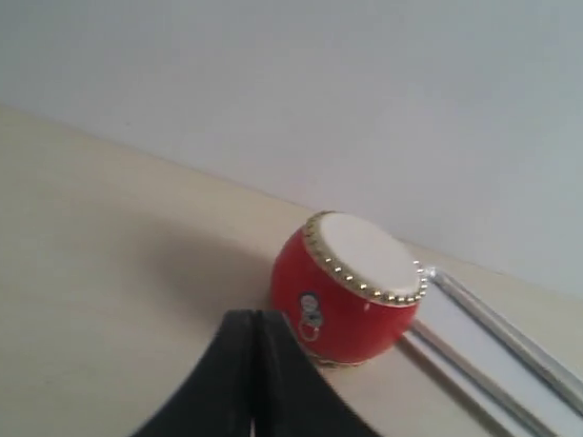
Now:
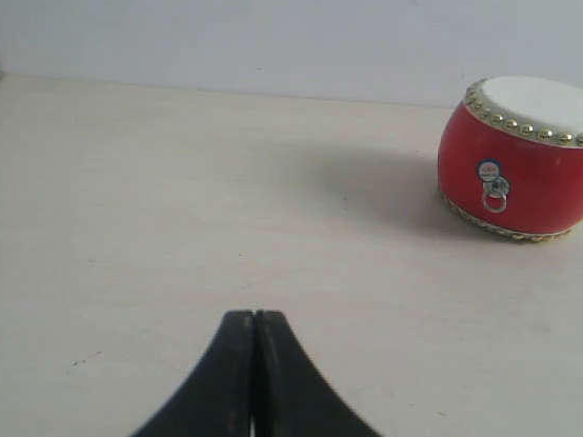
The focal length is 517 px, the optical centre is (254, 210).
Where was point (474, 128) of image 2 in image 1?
[304, 262]
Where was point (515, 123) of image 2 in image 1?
[338, 269]
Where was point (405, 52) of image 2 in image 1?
[270, 148]
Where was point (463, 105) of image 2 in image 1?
[301, 235]
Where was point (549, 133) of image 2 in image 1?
[363, 286]
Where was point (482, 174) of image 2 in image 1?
[303, 303]
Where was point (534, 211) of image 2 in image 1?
[338, 345]
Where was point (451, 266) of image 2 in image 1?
hidden
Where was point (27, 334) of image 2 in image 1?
out of view
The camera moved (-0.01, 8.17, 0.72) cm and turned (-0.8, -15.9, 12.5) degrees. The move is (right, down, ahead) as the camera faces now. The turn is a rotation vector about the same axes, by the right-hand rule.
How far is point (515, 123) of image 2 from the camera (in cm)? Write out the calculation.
Same point in image 1: (338, 269)
Lens distortion: small
Corrected for the turn = (338, 269) rotated by (0.8, 15.9, -12.5) degrees = (507, 229)
Disparity in y = 229 - 123 = 106 px
Pixels from centre = 229 - 210 = 19 px
Depth = (focal length × move down - pixels from centre × move ahead) / disparity = (517 × 8.17 - 19 × 0.72) / 106 = (4223.89 - 13.68) / 106 = 4210.21 / 106 = 39.7 cm
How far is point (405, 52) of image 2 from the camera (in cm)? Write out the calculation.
Same point in image 1: (270, 148)
Lens distortion: small
Corrected for the turn = (270, 148) rotated by (0.8, 15.9, -12.5) degrees = (402, 119)
Disparity in y = 119 - 52 = 67 px
Pixels from centre = 119 - 210 = -91 px
Depth = (focal length × move down - pixels from centre × move ahead) / disparity = (517 × 8.17 - (-91) × 0.72) / 67 = (4223.89 - (-65.52)) / 67 = 4289.41 / 67 = 64.0 cm
